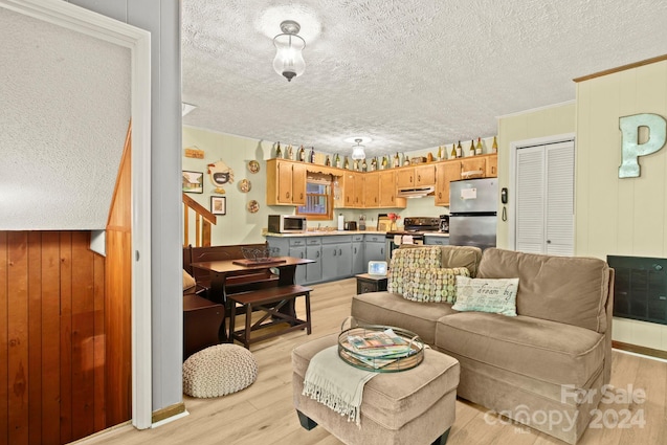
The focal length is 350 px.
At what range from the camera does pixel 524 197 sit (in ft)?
14.6

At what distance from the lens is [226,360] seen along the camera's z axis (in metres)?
2.38

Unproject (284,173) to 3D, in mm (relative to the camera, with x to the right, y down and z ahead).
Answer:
(-836, -835, 5927)

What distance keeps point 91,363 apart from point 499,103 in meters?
4.67

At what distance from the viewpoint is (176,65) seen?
2.00 meters

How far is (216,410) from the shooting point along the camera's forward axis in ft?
6.92

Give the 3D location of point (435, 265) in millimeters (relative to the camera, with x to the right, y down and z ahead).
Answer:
(858, 363, 2948)

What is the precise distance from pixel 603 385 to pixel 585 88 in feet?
8.88

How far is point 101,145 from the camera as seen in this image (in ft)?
6.71

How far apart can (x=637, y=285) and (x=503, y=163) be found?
2.05 metres

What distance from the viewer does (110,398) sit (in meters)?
2.54

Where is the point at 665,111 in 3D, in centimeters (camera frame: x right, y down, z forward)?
(281, -94, 295)

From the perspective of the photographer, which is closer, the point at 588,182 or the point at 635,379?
the point at 635,379

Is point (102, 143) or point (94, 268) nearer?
point (102, 143)

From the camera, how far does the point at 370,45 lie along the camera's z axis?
107 inches

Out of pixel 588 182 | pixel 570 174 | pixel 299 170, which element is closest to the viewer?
pixel 588 182

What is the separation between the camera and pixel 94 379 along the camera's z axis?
260cm

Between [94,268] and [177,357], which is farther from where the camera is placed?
[94,268]

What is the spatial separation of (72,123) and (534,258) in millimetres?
3039

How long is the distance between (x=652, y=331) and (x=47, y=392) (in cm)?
476

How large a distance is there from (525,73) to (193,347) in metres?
3.73

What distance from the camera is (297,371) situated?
191 centimetres

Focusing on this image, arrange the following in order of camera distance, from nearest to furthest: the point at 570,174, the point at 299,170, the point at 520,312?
the point at 520,312
the point at 570,174
the point at 299,170
